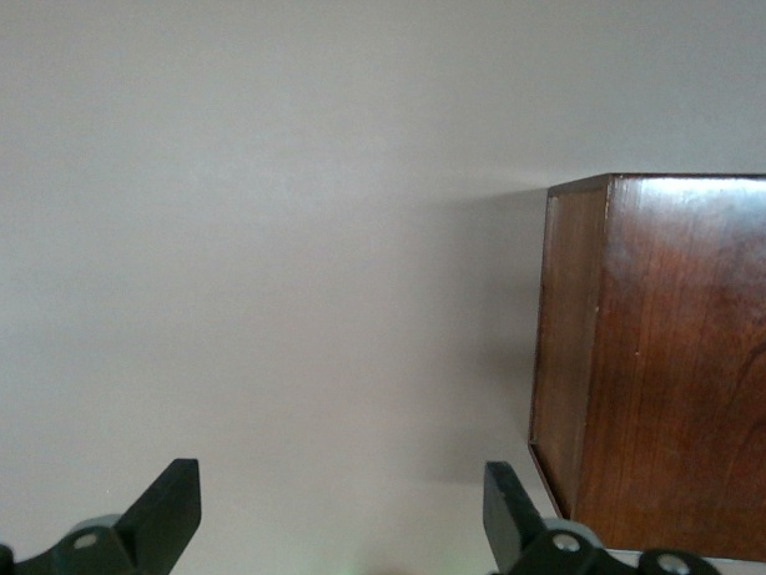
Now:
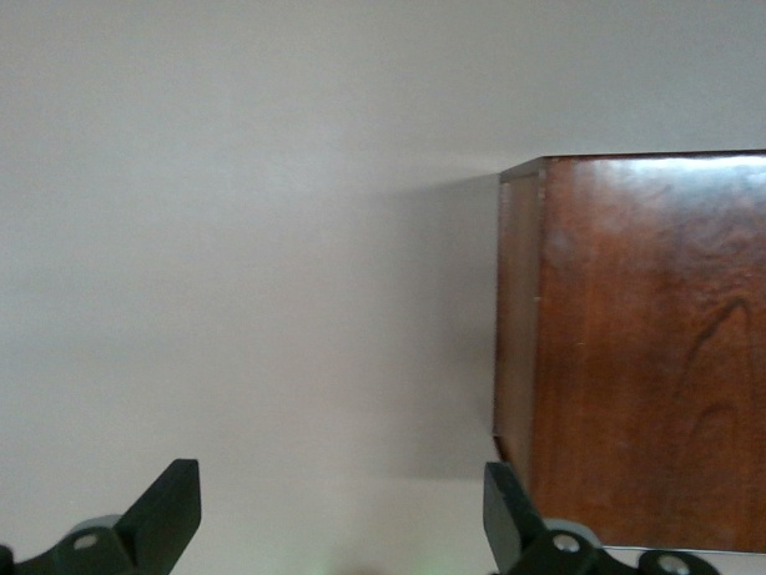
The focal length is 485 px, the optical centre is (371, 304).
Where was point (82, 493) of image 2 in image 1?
[118, 484]
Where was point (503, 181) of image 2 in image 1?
[551, 195]
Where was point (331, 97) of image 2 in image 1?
[387, 108]
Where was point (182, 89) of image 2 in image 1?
[243, 94]
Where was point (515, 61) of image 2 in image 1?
[568, 81]
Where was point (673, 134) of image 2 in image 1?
[718, 156]
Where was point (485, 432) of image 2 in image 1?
[522, 439]
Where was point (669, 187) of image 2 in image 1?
[730, 207]
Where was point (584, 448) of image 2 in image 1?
[635, 455]
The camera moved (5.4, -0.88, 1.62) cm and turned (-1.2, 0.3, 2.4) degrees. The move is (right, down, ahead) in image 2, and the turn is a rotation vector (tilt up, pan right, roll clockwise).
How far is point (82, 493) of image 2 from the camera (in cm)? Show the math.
In image 1: (118, 484)
Lens distortion: small
Without the rotation = (118, 484) rotated by (1.2, -0.3, -2.4) degrees = (124, 483)
Shift in x = 124 - 82 = 42 px
Pixels from centre = 124 - 371 = -247 px
Depth = (focal length * move right - pixels from centre * move ahead) / shift = (485 * 5.4 - (-247) * 1.62) / 42 = (2619 - (-400.14)) / 42 = 3019.14 / 42 = 71.9 cm
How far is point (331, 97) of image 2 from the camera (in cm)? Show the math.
In image 1: (387, 108)
Lens distortion: small
Without the rotation = (387, 108) rotated by (1.2, -0.3, -2.4) degrees = (376, 96)
Shift in x = 376 - 331 = 45 px
Pixels from centre = 376 - 371 = 5 px
Depth = (focal length * move right - pixels from centre * move ahead) / shift = (485 * 5.4 - 5 * 1.62) / 45 = (2619 - 8.1) / 45 = 2610.9 / 45 = 58.0 cm
